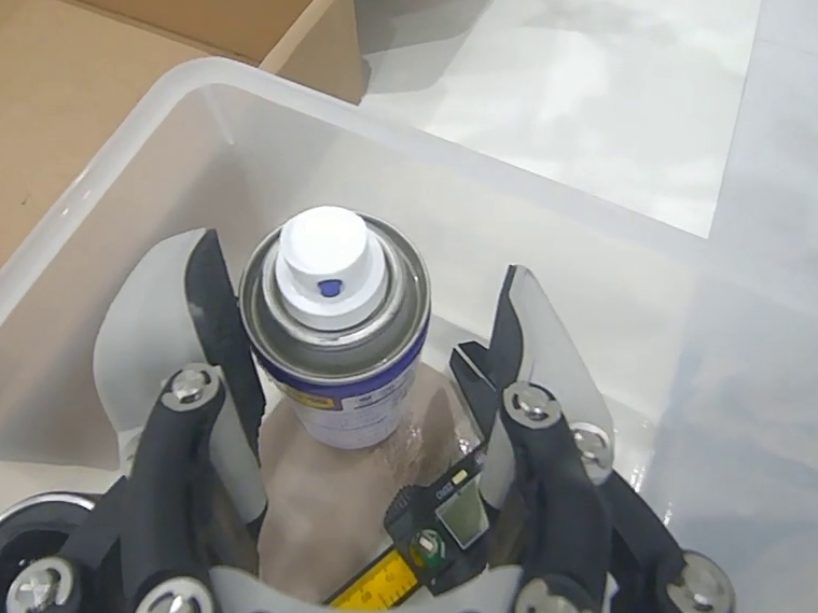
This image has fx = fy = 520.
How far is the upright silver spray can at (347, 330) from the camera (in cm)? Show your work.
True size ≈ 4.2 cm
Edges: (240, 297), (420, 353)
Size in pixels = √((420 − 240)² + (353 − 297)²) = 189 px
Distance from the camera = focal length × true size / size in pixels = 520 × 4.2 / 189 = 11.6 cm
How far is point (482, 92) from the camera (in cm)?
26.3
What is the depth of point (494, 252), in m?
0.153
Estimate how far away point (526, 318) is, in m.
0.114
